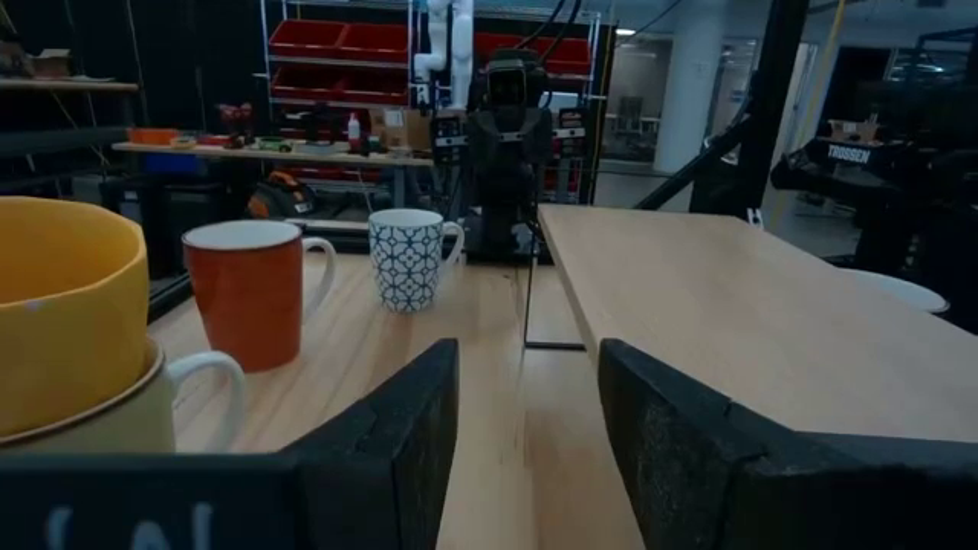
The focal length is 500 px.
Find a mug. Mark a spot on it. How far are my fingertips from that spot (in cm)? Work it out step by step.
Where the fingertips would meet: at (538, 366), depth ~ 11.0 cm
Mug: at (408, 229), depth ~ 53.8 cm
Ahead = object depth - fingertip depth = 53.8 - 11.0 = 42.8 cm
Right of the fingertips ~ -10.1 cm
Down from the fingertips ~ -7.3 cm
Total distance = sqrt(ahead**2 + right**2 + down**2) = sqrt(42.8**2 + (-10.1)**2 + (-7.3)**2) = 44.6 cm
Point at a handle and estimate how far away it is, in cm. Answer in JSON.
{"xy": [211, 359], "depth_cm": 28.0}
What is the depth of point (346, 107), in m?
3.294
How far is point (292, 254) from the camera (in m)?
0.430
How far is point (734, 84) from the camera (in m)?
4.537
